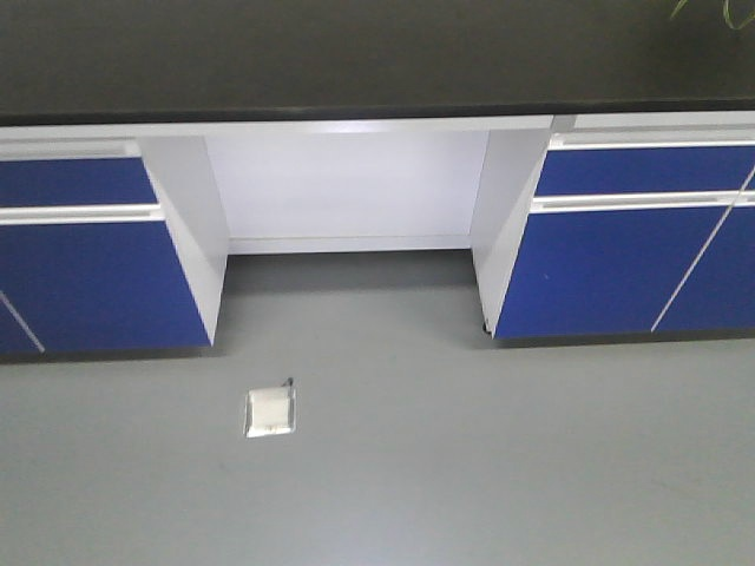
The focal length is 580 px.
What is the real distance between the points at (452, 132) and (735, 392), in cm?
93.2
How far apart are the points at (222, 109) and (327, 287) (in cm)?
81.5
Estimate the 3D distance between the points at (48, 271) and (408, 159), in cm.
85.3
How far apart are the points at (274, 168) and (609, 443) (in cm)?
104.9
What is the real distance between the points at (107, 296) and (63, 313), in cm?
12.7
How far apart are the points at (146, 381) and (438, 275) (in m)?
0.835
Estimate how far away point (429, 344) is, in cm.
153.6
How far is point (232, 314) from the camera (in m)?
1.595
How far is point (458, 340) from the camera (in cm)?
154.1
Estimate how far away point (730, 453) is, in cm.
130.3
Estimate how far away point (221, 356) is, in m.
1.513
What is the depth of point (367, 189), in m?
1.537
